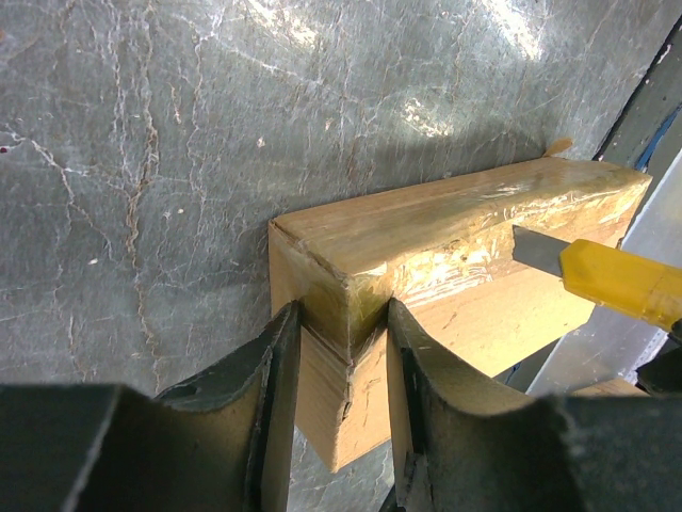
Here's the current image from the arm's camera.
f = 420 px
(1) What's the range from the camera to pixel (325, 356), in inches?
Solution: About 5.5 in
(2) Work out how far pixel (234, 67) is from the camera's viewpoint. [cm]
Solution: About 12.2 cm
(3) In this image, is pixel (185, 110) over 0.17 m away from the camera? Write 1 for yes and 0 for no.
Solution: 0
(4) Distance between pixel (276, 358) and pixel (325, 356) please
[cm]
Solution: About 4.5 cm
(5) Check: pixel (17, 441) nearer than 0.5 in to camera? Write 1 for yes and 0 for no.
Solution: 0
